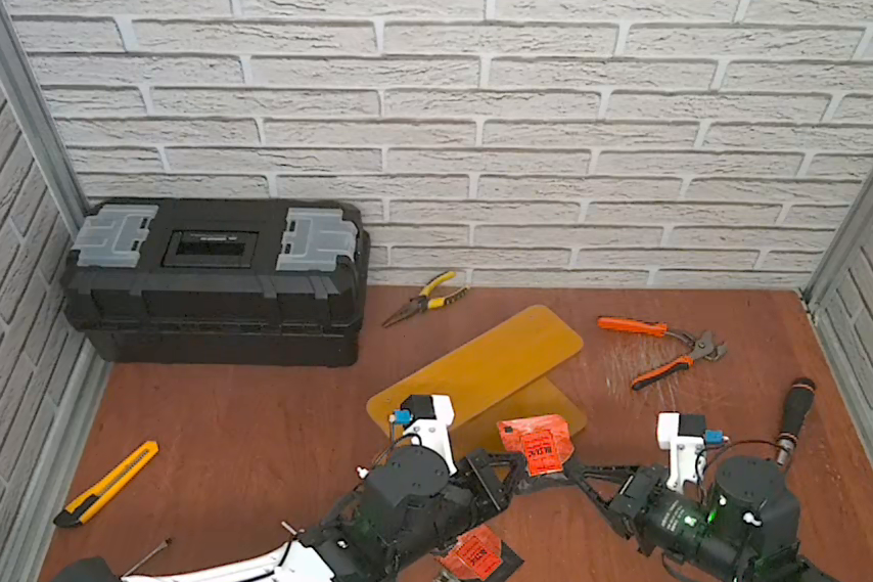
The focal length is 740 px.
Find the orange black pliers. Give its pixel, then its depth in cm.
(703, 348), 114.5 cm
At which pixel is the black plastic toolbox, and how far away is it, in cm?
(281, 283), 100.3 cm
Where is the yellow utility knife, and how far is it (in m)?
(107, 482), 0.986 m
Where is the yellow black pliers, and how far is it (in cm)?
(407, 310), 119.8 cm
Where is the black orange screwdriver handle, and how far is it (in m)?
(799, 395), 1.081 m
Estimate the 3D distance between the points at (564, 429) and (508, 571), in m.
0.216
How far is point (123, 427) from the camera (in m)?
1.061
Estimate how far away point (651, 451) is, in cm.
104.2
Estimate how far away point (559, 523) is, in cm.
97.1
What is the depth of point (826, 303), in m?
1.259
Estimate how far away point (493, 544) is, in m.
0.944
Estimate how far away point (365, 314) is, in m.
1.193
